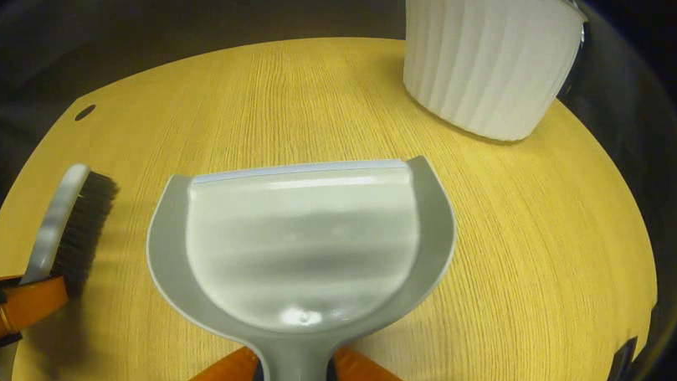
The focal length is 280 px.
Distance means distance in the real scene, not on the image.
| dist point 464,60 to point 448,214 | 0.174 metres. |
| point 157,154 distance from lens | 0.263 metres. |
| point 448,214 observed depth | 0.165 metres. |
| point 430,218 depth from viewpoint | 0.179 metres. |
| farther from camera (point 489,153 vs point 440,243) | Point 489,153. |
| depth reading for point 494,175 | 0.255 metres. |
